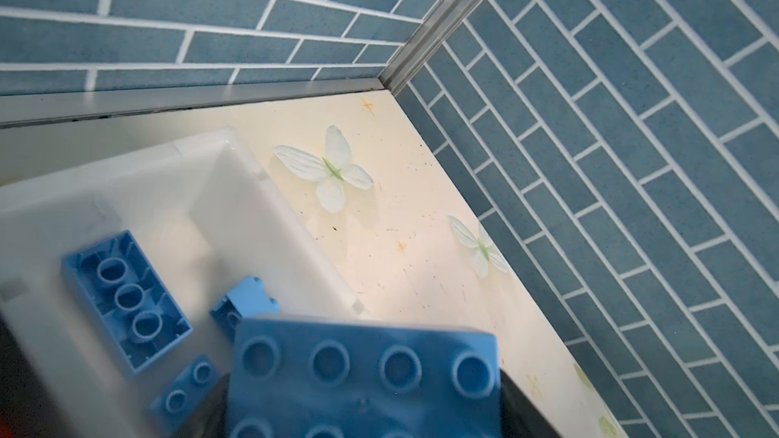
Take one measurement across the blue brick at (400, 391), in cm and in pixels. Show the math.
Physical size ≈ 5.8 cm
Edge pixels: (229, 391), (500, 391)
Apparent size = 500 - 229 = 271 px
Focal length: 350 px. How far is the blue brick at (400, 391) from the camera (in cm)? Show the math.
Depth = focal length × physical size / apparent size = 350 × 5.8 / 271 = 7.5 cm
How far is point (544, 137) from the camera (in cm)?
49.1
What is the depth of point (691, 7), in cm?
37.9
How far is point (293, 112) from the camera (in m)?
0.375
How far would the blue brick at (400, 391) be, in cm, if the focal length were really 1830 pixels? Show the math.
Depth = focal length × physical size / apparent size = 1830 × 5.8 / 271 = 39.2 cm
